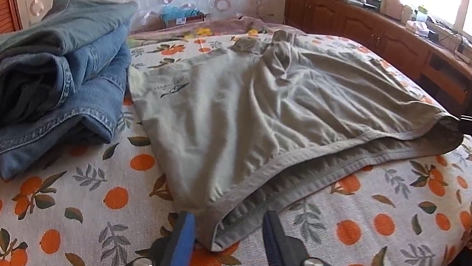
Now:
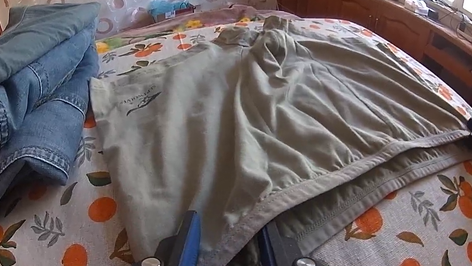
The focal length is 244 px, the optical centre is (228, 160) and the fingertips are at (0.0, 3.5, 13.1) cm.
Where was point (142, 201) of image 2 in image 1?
[180, 153]
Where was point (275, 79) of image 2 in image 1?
[281, 80]
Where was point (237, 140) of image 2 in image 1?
[252, 117]
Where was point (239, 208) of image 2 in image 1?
[256, 160]
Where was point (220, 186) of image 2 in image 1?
[240, 145]
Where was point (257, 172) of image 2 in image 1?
[269, 136]
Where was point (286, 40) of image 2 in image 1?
[291, 51]
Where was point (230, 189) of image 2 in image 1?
[248, 148]
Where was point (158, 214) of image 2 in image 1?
[192, 163]
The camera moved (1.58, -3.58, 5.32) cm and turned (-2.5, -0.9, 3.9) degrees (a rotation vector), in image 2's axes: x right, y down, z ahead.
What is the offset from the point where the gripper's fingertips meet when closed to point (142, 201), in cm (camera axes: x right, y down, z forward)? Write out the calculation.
Same point in image 1: (180, 153)
Lens distortion: small
Without the rotation = (180, 153) rotated by (2.5, 0.9, -3.9) degrees = (183, 146)
Shift in y = 146 - 201 = -55 px
Pixels from centre = 146 - 160 = -14 px
Depth = (focal length × move down - pixels from centre × move ahead) / shift = (244 × (-3.58) - (-14) × 5.32) / (-55) = (-873.52 - (-74.48)) / (-55) = -799.04 / (-55) = 14.5 cm
Right of the camera ≈ -5.4 cm
Down from the camera ≈ 2.6 cm
Offset = (right, down, depth) - fingertips = (-5.4, 2.6, 14.5) - (0.0, 3.5, 13.1) = (-5.4, -0.9, 1.4) cm
Between the fingers? no
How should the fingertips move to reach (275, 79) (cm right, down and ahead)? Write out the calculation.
Same point in image 1: (281, 80)
Lens distortion: too large to triangulate
Depth ≈ 21.9 cm
Right of the camera ≈ 4.5 cm
Down from the camera ≈ -7.7 cm
Offset = (right, down, depth) - fingertips = (4.5, -7.7, 21.9) - (0.0, 3.5, 13.1) = (4.5, -11.2, 8.8) cm
Between the fingers? no
